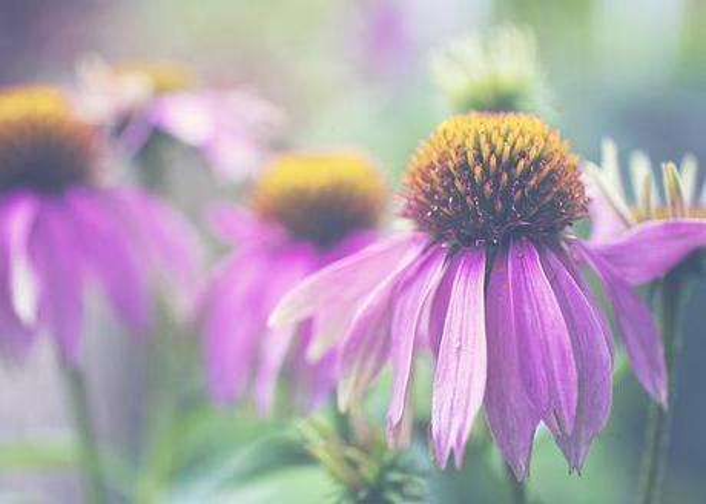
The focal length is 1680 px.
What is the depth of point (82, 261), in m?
0.408
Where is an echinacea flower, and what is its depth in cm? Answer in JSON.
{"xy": [485, 297], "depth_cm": 29.7}
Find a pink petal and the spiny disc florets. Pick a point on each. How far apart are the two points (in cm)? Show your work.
Pink petal: pixel (507, 375), depth: about 28.5 cm
Spiny disc florets: pixel (493, 180), depth: about 31.3 cm
Gap across the image: about 3.4 cm
Depth gap = 31.3 - 28.5 = 2.8 cm
Total distance = sqrt(gap across the image^2 + depth gap^2) = sqrt(3.4^2 + 2.8^2) = 4.4 cm
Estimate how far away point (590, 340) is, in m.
0.286
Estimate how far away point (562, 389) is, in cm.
28.1
